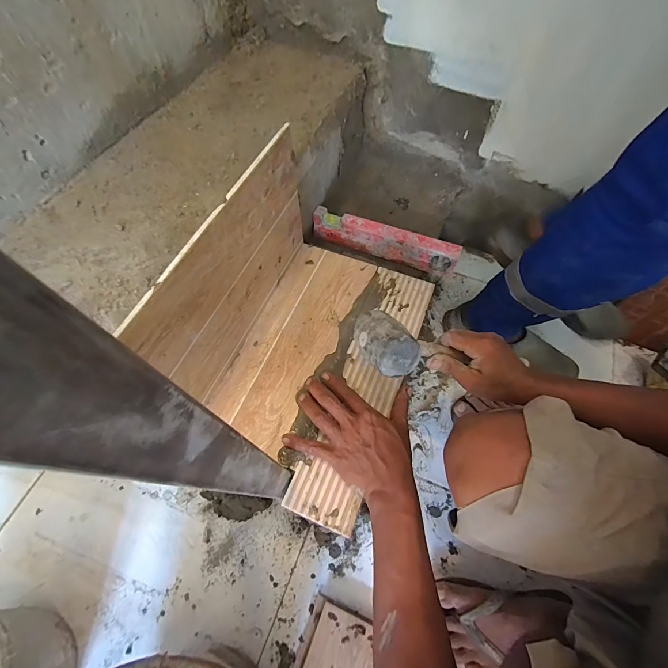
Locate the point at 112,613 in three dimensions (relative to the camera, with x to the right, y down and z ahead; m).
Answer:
(-0.353, 0.446, 0.530)

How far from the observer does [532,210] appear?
2.425 feet

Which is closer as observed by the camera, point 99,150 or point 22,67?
point 22,67

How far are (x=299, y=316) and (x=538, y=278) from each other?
0.35 m

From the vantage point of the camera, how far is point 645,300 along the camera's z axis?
2.209ft

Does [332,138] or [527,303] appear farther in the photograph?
[332,138]

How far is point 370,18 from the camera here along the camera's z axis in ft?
1.86

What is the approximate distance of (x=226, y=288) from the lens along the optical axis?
410mm

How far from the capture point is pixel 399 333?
0.38 meters

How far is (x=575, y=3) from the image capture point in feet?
1.52

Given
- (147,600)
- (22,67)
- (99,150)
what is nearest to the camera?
(22,67)

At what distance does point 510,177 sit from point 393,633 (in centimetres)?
78.5

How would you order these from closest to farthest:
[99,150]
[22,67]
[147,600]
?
[22,67] < [99,150] < [147,600]

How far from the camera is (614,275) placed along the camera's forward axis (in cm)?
38.7

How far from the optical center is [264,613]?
1.764 ft

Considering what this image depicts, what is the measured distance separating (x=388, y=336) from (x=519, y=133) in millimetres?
542

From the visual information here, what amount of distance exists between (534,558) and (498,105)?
2.282 feet

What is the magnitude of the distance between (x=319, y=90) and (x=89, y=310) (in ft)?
1.72

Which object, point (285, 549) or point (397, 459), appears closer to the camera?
point (397, 459)

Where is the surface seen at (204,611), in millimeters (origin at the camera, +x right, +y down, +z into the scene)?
(-208, 447, 536)

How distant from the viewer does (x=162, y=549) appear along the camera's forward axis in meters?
0.57

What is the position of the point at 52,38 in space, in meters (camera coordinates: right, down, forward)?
(-0.332, -0.348, 0.391)

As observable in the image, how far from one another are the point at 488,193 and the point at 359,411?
590mm
